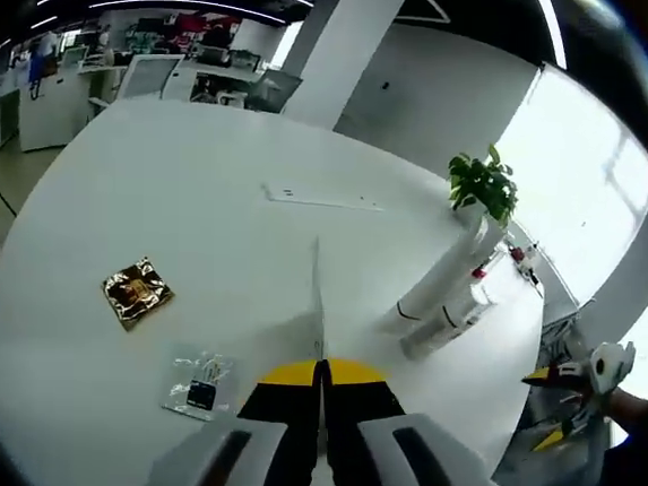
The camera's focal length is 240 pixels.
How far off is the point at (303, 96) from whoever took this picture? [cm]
Roughly 235.2 cm.
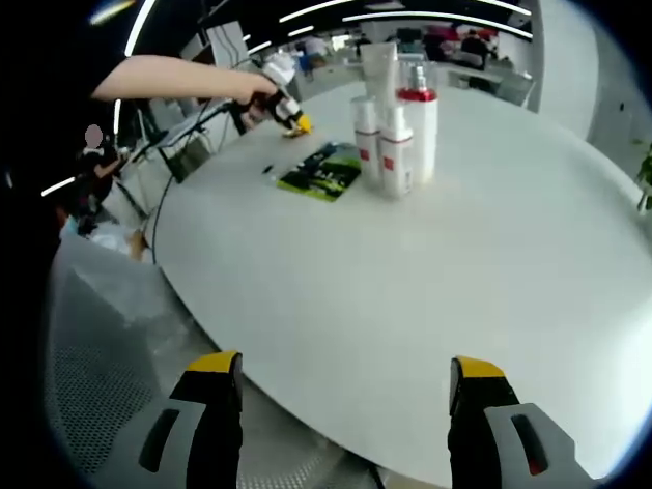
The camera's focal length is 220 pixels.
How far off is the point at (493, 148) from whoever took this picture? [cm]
Roughly 30.1 cm.
